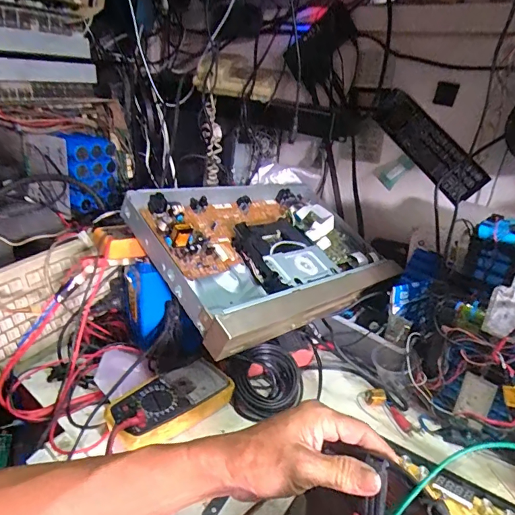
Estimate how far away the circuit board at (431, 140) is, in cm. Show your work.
Edges: (376, 96), (474, 193)
Real size ~ 24.7 cm
Apparent size = sqrt((474 - 376)**2 + (193 - 96)**2) = 138 px
Focal length ~ 410 px
Depth = focal length * real size / apparent size = 410 * 24.7 / 138 = 73.4 cm
